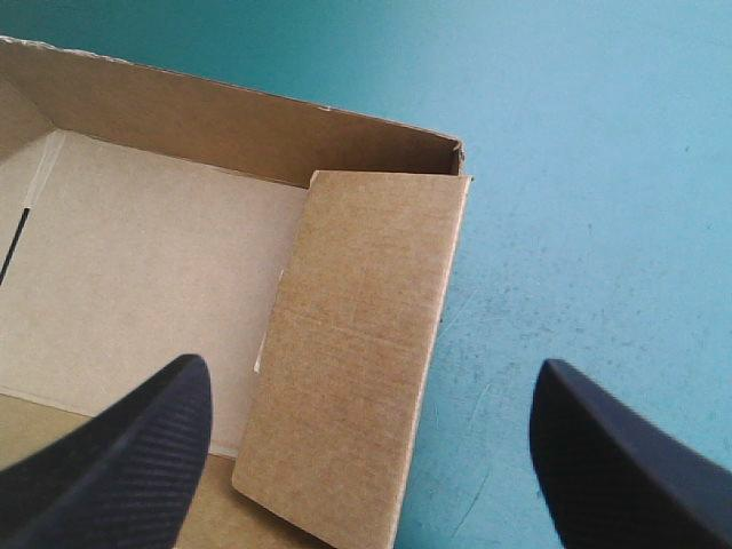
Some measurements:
- Looking at this photo, what's the depth of pixel 66,185?
- 15.4 inches
- What distance separates pixel 32,491 from the camera?
- 2.8 inches
- Camera distance of pixel 145,328?
- 14.5 inches
- Say how far pixel 66,185 is from pixel 559,426.
- 15.0 inches
- Looking at this photo, is pixel 559,426 or pixel 154,336 farther from where the picture was taken?
- pixel 154,336
